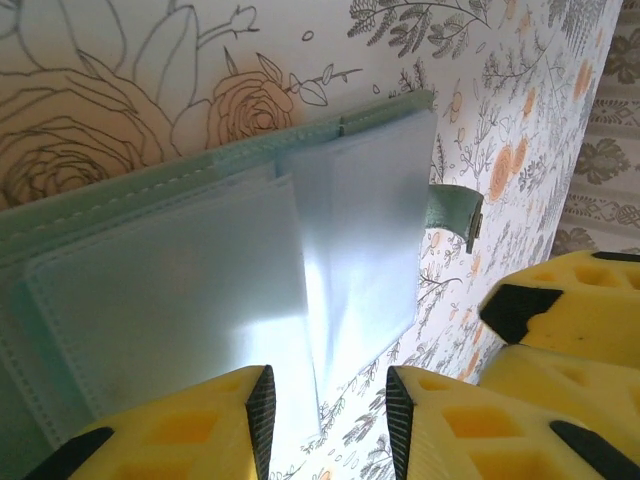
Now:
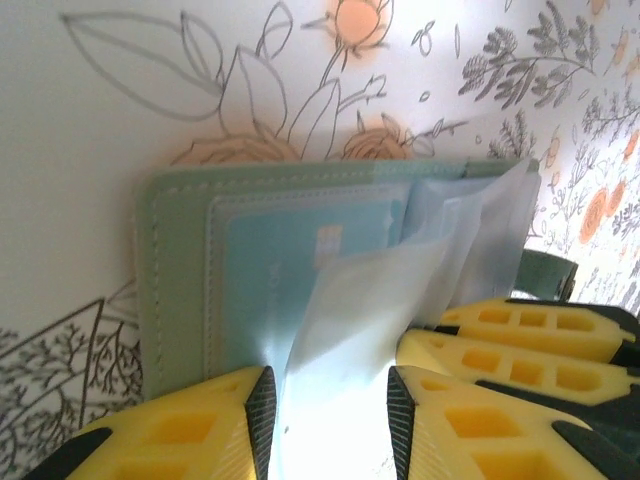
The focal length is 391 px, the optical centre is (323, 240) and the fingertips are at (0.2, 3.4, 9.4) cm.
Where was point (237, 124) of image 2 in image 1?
[53, 53]
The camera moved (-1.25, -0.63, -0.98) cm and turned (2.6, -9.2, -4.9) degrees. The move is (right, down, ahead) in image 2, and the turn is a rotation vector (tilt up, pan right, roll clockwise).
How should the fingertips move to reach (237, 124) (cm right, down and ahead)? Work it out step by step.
In image 1: (53, 53)
Lens distortion: small
Corrected for the turn = (53, 53) rotated by (-2.6, 9.2, 4.9) degrees = (155, 72)
Parallax in x = 155 - 237 = -82 px
Pixels from centre = 155 - 323 = -168 px
Depth = (focal length * move right - pixels from centre * move ahead) / parallax = (391 * (-1.25) - (-168) * (-0.98)) / (-82) = (-488.75 - 164.64) / (-82) = -653.39 / (-82) = 8.0 cm
Right of the camera = (x - centre x) * depth / focal length = (237 - 323) * 8.0 / 391 = -1.8 cm
Down from the camera = (y - centre y) * depth / focal length = (124 - 240) * 8.0 / 391 = -2.4 cm
Offset = (right, down, depth) - fingertips = (-1.8, -2.4, 8.0) - (0.2, 3.4, 9.4) = (-2.0, -5.8, -1.4) cm
Between the fingers? no
